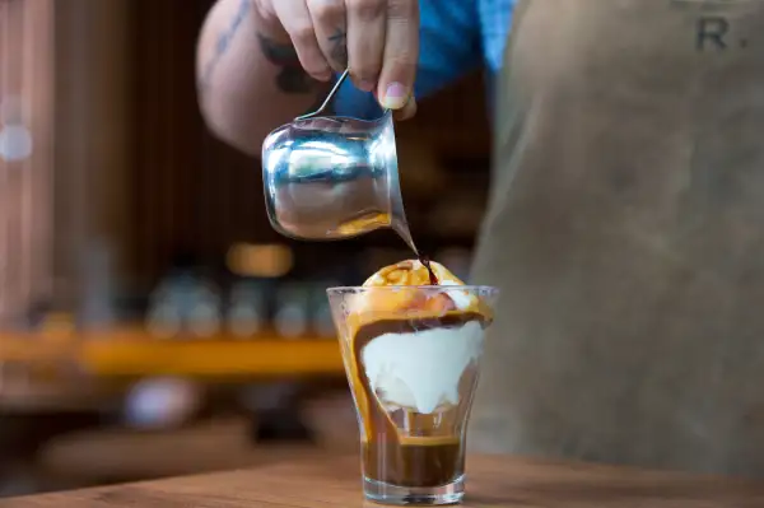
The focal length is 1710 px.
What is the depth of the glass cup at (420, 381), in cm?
85.0
